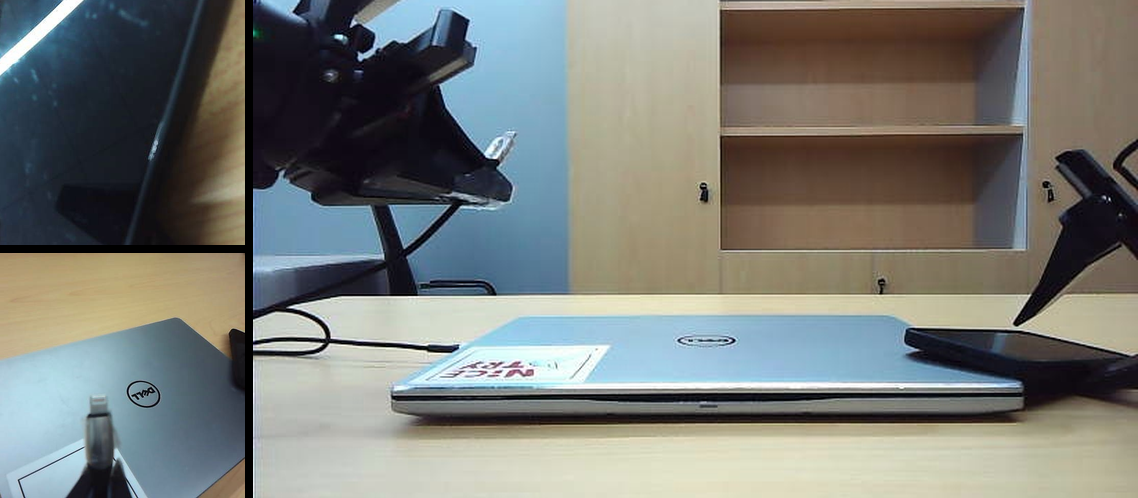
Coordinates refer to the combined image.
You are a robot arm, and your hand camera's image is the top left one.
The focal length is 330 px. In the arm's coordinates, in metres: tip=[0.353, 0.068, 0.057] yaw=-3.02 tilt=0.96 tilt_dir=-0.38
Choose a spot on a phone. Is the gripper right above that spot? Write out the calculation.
Phone: pixel (90, 98)
Spot straight below the gripper: (71, 224)
Gap right in the picture ~ 0.007 m
Gap up in the picture ~ 0.037 m
Picture right, in the arm's axes = (cos(yaw), sin(yaw)) = (cos(-3.02), sin(-3.02)) = (-0.993, -0.121)
Picture up, in the arm's axes = (-sin(yaw), cos(yaw)) = (0.121, -0.993)
Move = gap right * picture right + gap up * picture up = 0.007 * (-0.993, -0.121) + 0.037 * (0.121, -0.993) = (-0.002, -0.038) m
Goal = tip + move = (0.353, 0.068) + (-0.002, -0.038) = (0.351, 0.030) m
Distance to move = sqrt((-0.002)**2 + (-0.038)**2) = 0.038 m
Lined up (within 0.02 m)? 0.038 >= 0.02, so no
